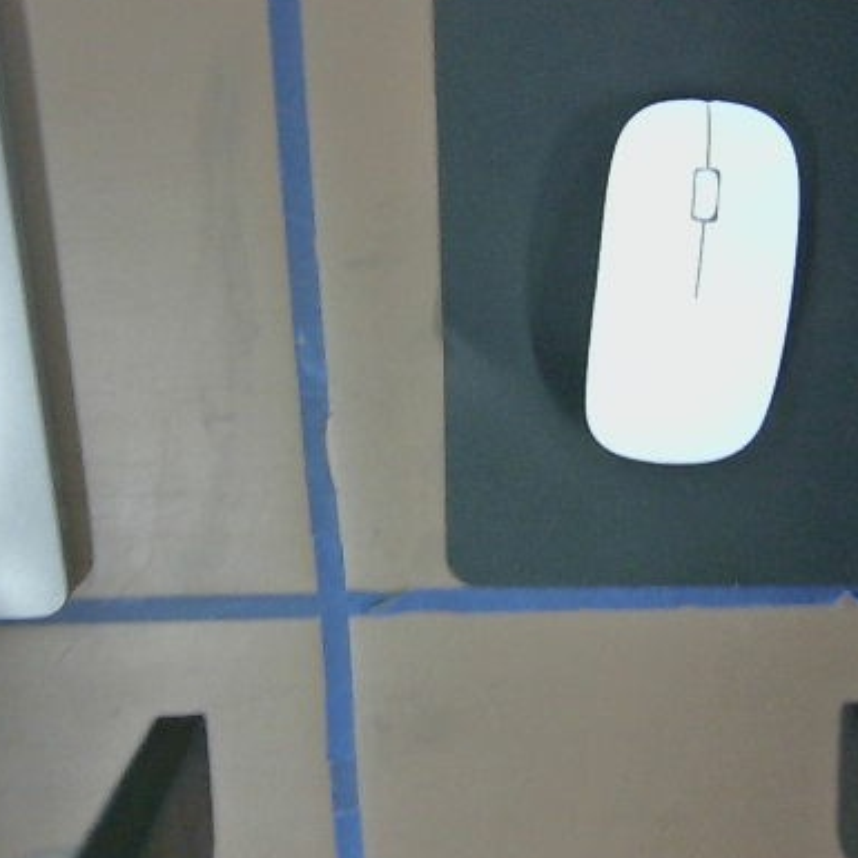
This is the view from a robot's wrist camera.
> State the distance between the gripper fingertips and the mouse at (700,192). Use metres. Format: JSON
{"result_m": 0.188}
